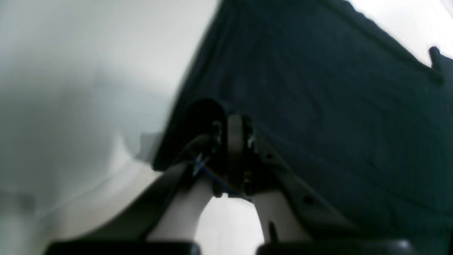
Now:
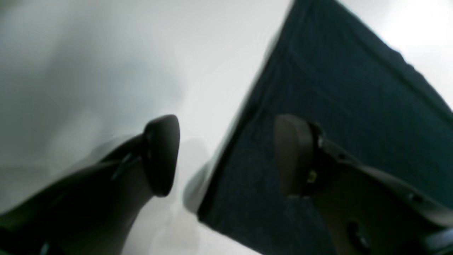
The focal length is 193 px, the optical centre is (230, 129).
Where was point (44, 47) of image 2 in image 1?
out of view
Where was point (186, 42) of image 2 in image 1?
out of view
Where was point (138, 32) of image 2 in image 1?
out of view
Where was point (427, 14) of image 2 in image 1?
out of view
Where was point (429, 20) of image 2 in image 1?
out of view
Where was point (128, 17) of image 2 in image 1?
out of view
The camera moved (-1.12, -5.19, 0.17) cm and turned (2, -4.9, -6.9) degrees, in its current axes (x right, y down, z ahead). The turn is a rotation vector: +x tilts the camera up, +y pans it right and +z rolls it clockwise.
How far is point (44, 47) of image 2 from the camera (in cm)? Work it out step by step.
Same point in image 1: out of view, so can't triangulate
Depth by eye: about 14.6 cm
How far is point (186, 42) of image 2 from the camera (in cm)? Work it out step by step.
Same point in image 1: out of view, so can't triangulate
Depth by eye: about 19.2 cm
